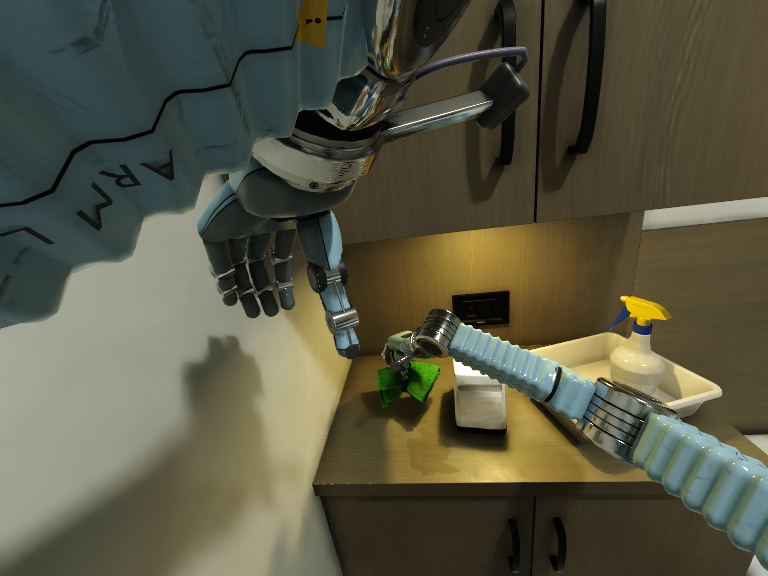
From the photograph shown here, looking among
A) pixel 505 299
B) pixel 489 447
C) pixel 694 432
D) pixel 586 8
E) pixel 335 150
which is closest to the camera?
pixel 335 150

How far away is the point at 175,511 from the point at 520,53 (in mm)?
454

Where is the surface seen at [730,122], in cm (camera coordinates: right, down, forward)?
(39.6, -18.9, 35.1)

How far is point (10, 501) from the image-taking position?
0.618 feet

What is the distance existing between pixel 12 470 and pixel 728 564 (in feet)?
3.62

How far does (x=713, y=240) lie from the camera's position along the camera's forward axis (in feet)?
2.68

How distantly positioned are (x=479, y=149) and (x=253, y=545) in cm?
60.4

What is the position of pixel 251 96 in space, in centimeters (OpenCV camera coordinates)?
(-2.8, -4.1, 6.6)

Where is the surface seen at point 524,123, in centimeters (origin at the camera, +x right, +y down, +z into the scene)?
(16.9, -19.8, 36.9)

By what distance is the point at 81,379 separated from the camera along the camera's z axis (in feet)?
0.76

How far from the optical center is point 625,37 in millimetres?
332

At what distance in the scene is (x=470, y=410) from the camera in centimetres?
67.4

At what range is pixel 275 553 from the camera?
47.1 cm

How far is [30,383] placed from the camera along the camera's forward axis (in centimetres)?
20.3

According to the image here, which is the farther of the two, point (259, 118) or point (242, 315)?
point (242, 315)

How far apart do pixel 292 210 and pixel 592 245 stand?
93.6 cm

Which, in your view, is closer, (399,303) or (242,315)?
(242,315)

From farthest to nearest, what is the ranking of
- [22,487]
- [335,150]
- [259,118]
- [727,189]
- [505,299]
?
1. [505,299]
2. [727,189]
3. [22,487]
4. [335,150]
5. [259,118]

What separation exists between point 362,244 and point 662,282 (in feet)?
2.81

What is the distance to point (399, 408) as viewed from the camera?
79.0cm

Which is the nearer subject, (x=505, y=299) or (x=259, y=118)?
(x=259, y=118)

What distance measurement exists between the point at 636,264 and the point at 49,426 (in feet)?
3.76

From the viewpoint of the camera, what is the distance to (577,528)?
2.020 feet
